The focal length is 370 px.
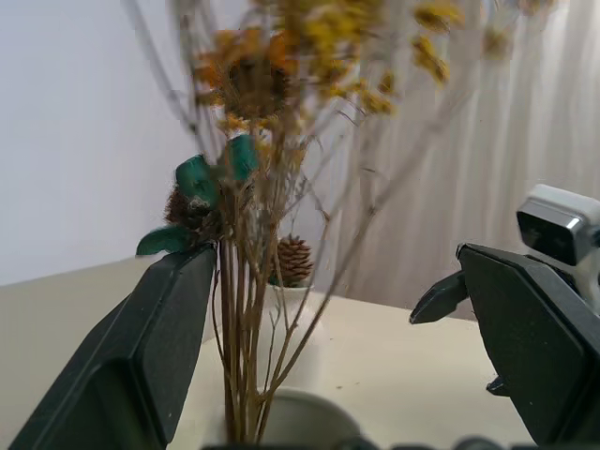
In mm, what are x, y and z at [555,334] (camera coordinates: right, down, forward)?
(46, 19, 65)

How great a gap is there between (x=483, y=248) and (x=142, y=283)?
81 mm

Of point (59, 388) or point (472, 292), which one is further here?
point (472, 292)

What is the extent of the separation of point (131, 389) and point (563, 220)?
0.28m

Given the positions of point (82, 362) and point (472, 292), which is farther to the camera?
point (472, 292)

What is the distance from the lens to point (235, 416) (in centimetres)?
14.3

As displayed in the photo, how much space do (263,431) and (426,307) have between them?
0.16m

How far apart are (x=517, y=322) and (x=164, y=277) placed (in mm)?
73

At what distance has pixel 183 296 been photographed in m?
0.08

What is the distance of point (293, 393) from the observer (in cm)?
16.1

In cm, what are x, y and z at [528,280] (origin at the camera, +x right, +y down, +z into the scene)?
(4.6, 1.1, 7.3)

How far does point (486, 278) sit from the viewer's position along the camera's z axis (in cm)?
8.8

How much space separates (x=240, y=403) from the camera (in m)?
0.14

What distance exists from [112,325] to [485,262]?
3.22 inches

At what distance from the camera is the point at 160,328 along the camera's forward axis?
6.6cm

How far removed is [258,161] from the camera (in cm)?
12.1

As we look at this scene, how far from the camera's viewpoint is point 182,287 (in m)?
0.08

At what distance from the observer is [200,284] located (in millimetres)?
87

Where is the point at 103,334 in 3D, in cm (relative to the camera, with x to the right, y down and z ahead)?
(-3.4, 1.8, 6.2)

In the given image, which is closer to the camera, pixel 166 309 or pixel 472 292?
pixel 166 309

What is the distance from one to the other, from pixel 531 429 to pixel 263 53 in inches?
4.77
